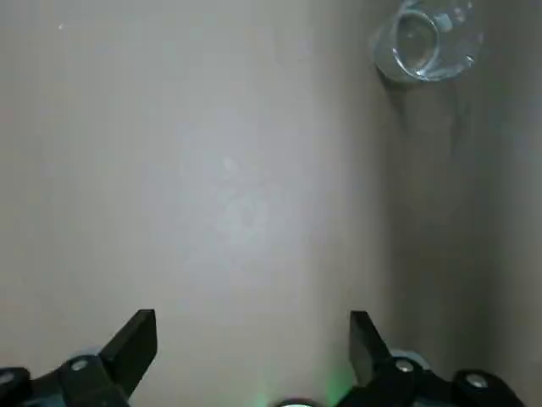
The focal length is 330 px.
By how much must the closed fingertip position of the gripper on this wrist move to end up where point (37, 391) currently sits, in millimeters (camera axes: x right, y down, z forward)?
(-59, 2, -63)

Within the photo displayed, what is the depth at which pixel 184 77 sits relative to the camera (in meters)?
0.48

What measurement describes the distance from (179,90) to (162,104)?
0.04 m

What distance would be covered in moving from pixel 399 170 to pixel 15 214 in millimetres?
654

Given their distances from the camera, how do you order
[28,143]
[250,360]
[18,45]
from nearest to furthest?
1. [18,45]
2. [28,143]
3. [250,360]

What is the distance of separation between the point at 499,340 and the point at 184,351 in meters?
0.59

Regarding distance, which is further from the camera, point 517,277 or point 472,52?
point 517,277

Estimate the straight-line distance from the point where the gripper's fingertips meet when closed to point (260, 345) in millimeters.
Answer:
518

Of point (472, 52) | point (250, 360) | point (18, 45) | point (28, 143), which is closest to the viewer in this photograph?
point (472, 52)

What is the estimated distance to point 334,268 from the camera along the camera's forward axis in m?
0.56

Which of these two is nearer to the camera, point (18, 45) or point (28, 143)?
point (18, 45)

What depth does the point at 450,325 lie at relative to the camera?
23.02 inches

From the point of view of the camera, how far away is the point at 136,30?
46.4 cm

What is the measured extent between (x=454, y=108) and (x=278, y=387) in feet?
1.95

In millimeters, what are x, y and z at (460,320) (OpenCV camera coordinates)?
(335, 201, 581)

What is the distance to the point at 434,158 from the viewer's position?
1.619ft

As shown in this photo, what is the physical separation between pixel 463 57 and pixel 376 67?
0.383 ft

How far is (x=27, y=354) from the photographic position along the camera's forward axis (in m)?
0.67

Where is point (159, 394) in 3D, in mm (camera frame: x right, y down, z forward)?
(-236, 390, 681)

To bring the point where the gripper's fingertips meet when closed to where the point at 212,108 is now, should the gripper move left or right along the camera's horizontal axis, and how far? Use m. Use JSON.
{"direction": "left", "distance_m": 0.082}

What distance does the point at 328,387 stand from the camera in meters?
0.65

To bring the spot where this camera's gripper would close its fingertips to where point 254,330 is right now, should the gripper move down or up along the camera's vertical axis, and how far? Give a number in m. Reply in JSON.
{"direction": "down", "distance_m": 0.179}

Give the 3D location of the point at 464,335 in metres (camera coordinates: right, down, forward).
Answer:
(0.348, 0.230, 0.589)

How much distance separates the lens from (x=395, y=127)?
1.585 ft

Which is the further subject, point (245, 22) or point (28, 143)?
point (28, 143)

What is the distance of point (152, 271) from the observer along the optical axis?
592 millimetres

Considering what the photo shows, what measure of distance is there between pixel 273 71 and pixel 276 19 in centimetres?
6.7
